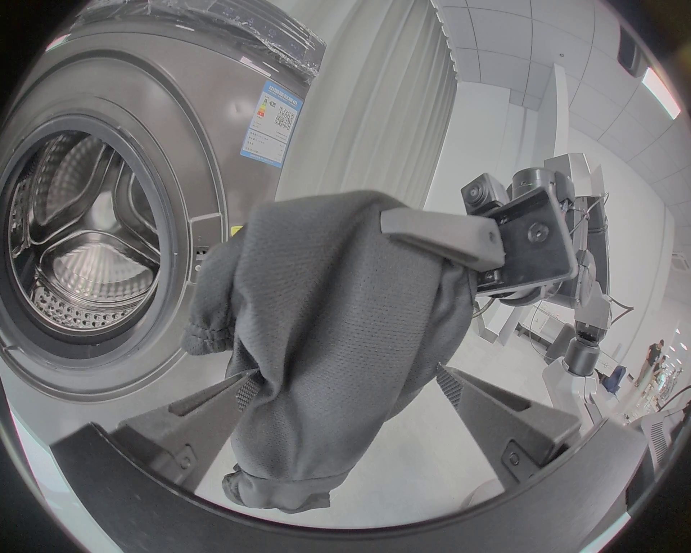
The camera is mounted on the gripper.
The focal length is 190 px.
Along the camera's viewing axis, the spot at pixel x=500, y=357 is 1.156 m out.
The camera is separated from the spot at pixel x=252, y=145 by 0.195 m.
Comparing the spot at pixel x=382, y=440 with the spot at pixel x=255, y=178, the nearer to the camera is the spot at pixel x=255, y=178.
